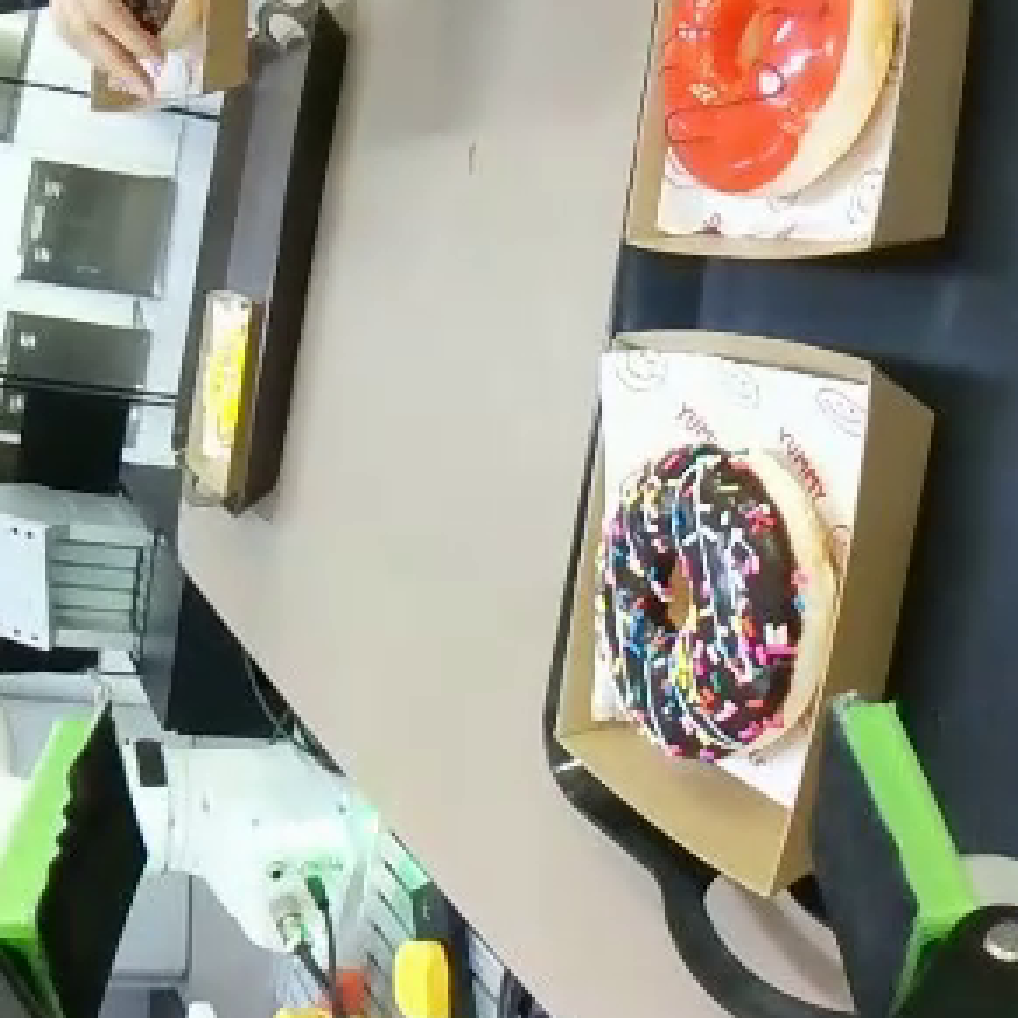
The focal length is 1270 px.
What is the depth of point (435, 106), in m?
0.715
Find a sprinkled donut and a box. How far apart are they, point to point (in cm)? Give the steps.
Sprinkled donut: at (715, 585), depth ≈ 35.0 cm
Box: at (879, 197), depth ≈ 32.1 cm
Difference across the image ≈ 11.3 cm
Depth difference = 35.0 − 32.1 = 2.9 cm
Distance = √(difference across the image² + depth difference²) = √(11.3² + 2.9²) = 11.7 cm
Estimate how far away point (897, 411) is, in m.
0.315
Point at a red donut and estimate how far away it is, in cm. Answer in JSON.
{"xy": [778, 33], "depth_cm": 36.9}
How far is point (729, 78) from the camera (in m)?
0.385
